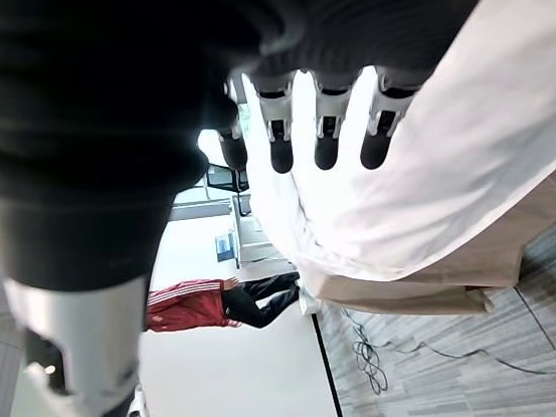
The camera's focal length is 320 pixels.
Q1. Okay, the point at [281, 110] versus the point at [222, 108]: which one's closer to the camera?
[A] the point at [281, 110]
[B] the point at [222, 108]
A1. B

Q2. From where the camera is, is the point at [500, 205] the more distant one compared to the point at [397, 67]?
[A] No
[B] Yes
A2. B

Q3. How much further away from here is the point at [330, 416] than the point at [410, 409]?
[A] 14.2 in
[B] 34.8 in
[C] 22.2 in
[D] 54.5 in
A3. B

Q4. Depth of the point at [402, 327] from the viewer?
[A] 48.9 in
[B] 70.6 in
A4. A

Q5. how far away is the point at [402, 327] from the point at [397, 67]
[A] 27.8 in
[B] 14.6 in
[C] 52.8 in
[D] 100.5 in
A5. C

